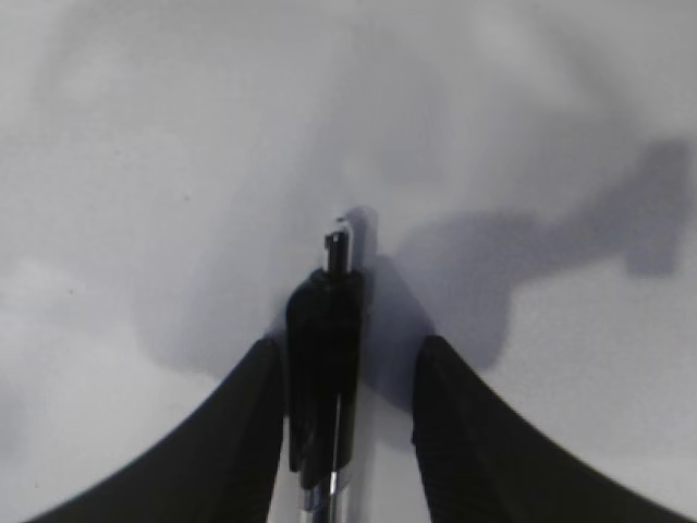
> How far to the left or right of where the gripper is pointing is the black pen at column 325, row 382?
left: 0.4 cm
